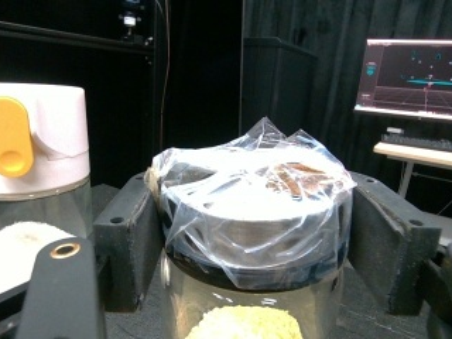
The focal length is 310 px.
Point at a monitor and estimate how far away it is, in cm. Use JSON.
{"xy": [441, 81], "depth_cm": 136.5}
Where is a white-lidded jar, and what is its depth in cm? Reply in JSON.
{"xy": [17, 122], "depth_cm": 12.4}
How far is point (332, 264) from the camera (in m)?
0.064
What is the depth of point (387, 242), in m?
0.073
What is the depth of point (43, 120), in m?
0.134
